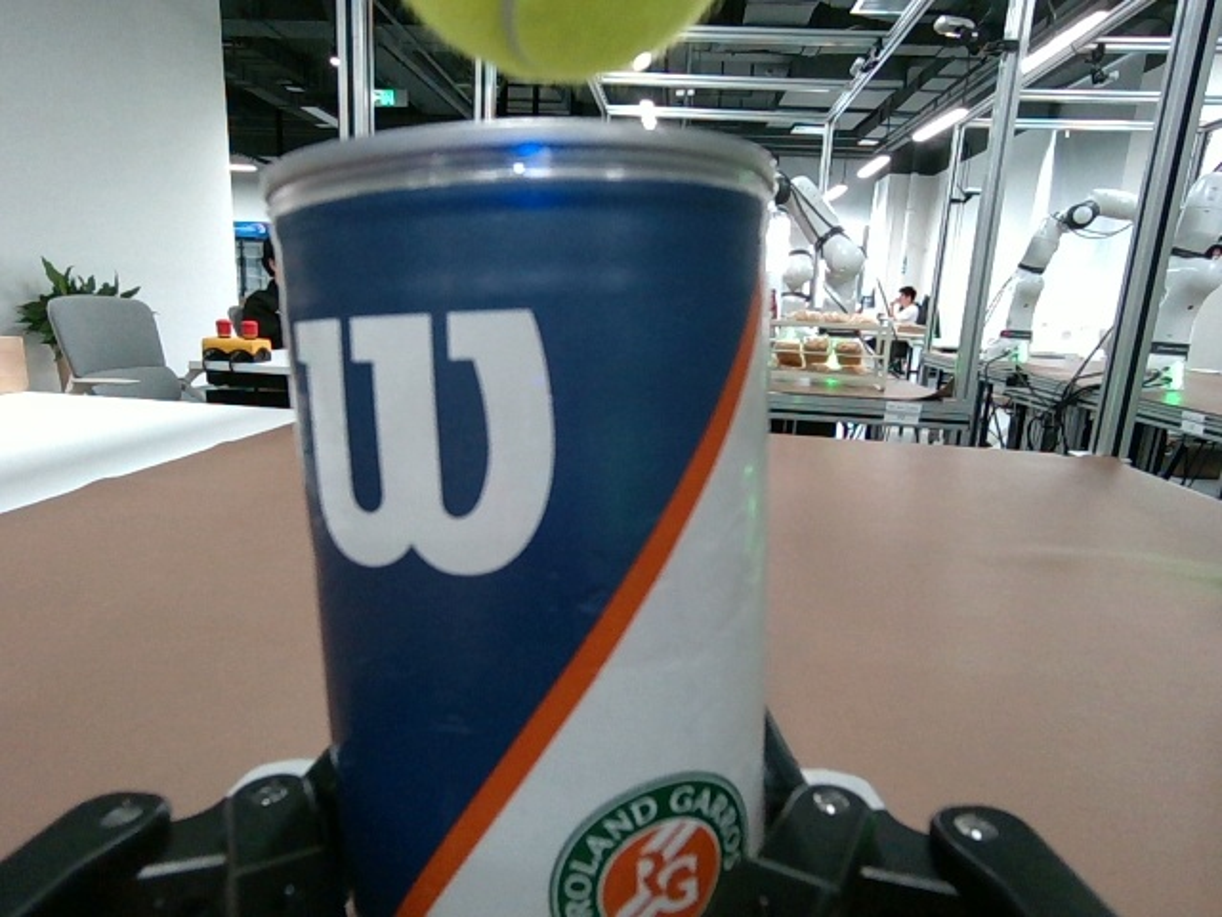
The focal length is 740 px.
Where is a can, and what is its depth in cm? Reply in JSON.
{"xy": [524, 297], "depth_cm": 8.0}
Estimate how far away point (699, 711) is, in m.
0.098
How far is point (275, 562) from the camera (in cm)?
52.8
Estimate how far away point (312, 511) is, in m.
0.097
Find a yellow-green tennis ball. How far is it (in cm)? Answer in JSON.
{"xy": [541, 39], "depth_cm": 13.7}
